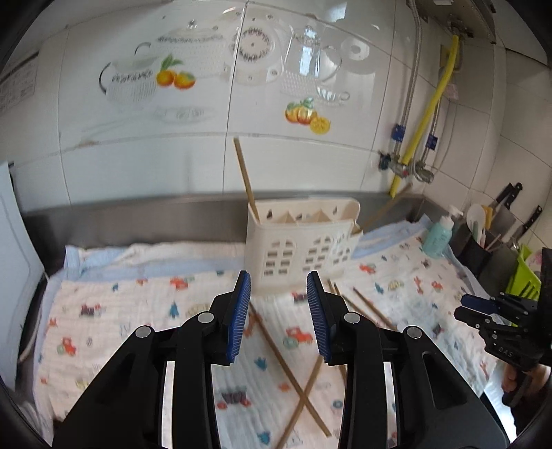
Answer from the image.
I want to know how far the surface at x=301, y=61 is from the camera. I need it in mm. Answer: 293mm
Let me check the distance from the surface at x=419, y=132 to the surface at x=414, y=228. I need it in mm. Answer: 315mm
Based on this photo, what's the distance between the surface at x=357, y=291 and the surface at x=158, y=125 in mm? Answer: 458mm
Distance from camera: which is greater, the surface at x=430, y=177 or the surface at x=158, y=125? Answer: the surface at x=430, y=177
Is it more than 400mm from the camera to the surface at x=261, y=374? Answer: no
Judging from the image, how far is the surface at x=261, y=374 from the surface at x=301, y=61 in mm? Answer: 486mm
Depth reading at the surface at x=357, y=291 in mm? Answer: 373mm
